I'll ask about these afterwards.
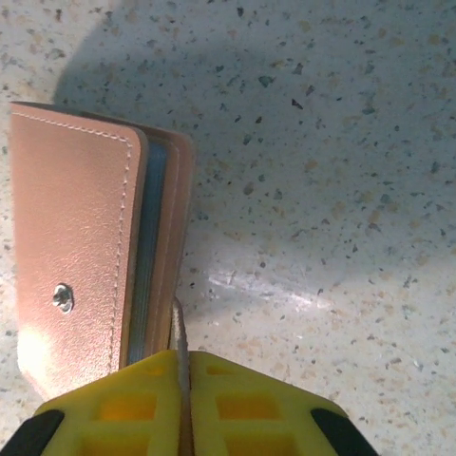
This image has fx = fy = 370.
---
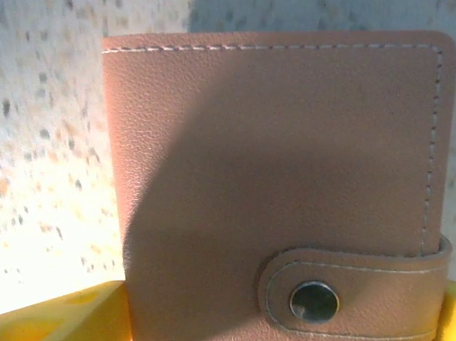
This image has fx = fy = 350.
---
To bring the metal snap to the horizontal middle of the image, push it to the left.
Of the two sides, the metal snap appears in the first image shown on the left.
